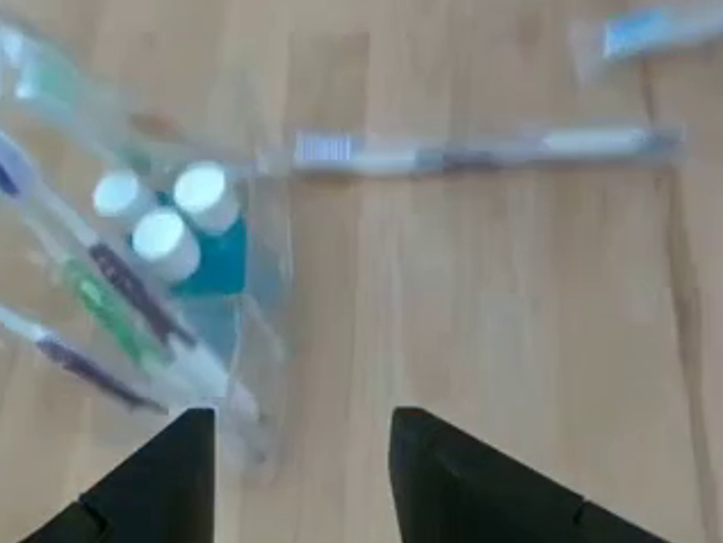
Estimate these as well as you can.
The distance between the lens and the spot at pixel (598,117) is 399 mm.
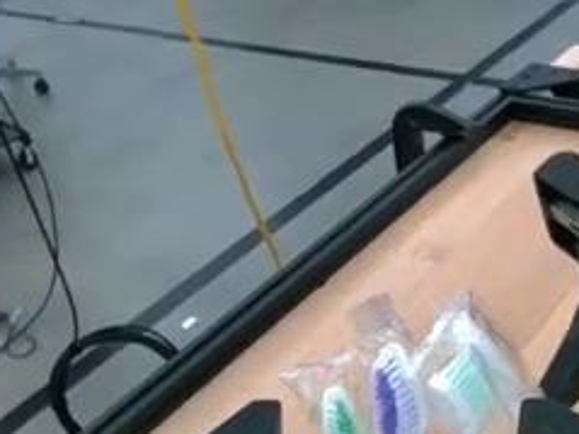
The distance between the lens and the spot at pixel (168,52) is 3795 mm.
